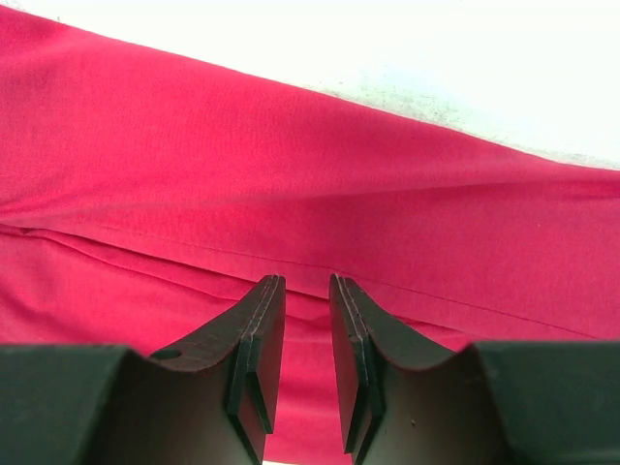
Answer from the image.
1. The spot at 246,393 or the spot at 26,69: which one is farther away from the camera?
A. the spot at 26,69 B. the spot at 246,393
A
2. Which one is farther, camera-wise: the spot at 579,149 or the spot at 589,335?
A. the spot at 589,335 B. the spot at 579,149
A
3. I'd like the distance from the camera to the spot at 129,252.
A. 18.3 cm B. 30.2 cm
A
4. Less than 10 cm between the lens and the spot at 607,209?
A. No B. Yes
A
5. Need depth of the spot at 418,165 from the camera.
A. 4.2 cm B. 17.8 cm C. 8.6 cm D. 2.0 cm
B
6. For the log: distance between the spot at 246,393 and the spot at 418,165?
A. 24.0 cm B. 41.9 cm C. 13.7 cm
C
